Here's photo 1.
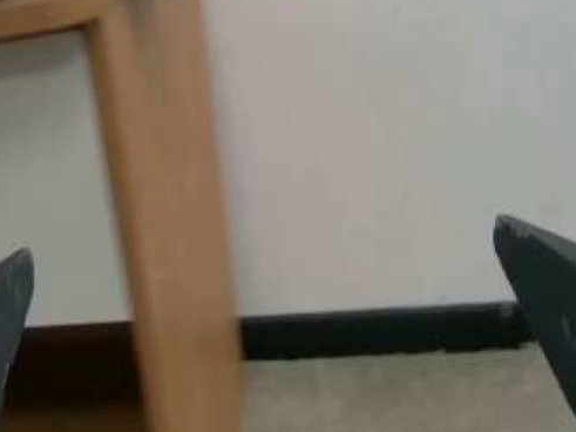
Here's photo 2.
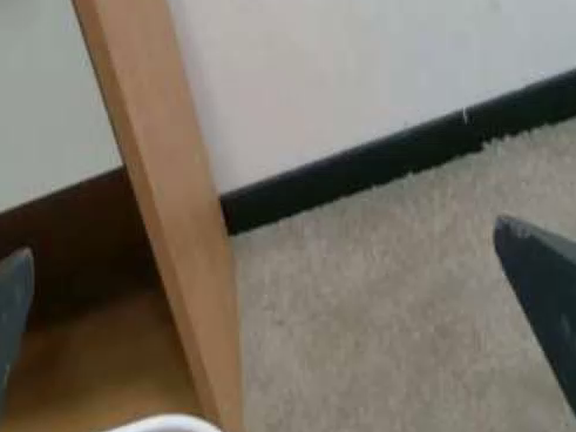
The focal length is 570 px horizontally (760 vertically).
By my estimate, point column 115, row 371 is 600 millimeters from the camera.
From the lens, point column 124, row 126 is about 398 millimeters away.
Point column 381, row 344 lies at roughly 668 millimeters from the camera.
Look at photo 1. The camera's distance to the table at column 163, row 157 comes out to 443 millimeters.
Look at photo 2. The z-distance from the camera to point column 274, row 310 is 746 millimeters.
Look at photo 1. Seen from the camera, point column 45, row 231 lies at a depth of 371 millimeters.
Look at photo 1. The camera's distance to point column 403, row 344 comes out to 832 millimeters.
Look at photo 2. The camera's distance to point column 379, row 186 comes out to 872 millimeters.
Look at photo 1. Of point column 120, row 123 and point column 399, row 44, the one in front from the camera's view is point column 120, row 123.
